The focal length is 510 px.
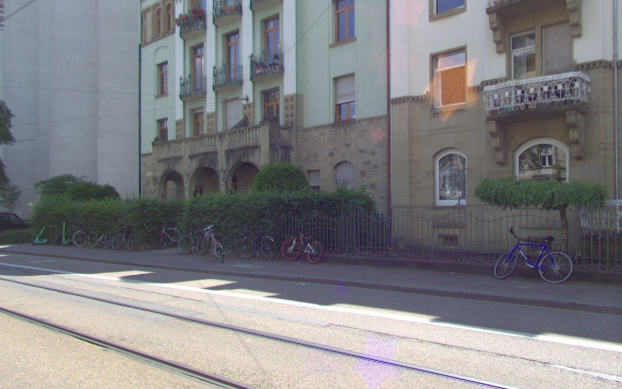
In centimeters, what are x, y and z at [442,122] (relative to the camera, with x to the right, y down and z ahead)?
(493, -262, 1888)

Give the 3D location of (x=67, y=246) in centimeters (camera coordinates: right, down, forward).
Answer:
(-1181, 250, 2618)

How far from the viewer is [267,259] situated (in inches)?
622

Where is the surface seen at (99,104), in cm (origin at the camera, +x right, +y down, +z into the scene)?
(-1544, -644, 3934)

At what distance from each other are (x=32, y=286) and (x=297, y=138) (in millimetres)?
13907

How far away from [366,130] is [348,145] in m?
1.08

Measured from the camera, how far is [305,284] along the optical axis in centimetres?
1123

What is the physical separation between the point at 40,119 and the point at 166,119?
23.2m

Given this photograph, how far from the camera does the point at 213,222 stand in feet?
59.2

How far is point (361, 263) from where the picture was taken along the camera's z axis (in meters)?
13.7

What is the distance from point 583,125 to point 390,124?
742 cm

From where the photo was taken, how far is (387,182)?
20.3 m

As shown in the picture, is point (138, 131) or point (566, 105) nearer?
point (566, 105)

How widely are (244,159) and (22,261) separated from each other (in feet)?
30.3

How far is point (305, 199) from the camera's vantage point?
16.6 m

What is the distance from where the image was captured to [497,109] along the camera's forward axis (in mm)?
16025

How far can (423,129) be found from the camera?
19415mm

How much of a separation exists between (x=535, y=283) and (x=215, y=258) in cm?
1030

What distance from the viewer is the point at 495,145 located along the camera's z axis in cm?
1644

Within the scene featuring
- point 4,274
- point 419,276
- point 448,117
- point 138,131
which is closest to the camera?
point 419,276

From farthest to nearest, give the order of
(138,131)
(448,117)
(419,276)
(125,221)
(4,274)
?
(138,131) > (125,221) > (448,117) > (4,274) > (419,276)

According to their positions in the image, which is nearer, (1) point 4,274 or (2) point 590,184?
(2) point 590,184

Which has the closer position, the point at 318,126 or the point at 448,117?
the point at 448,117
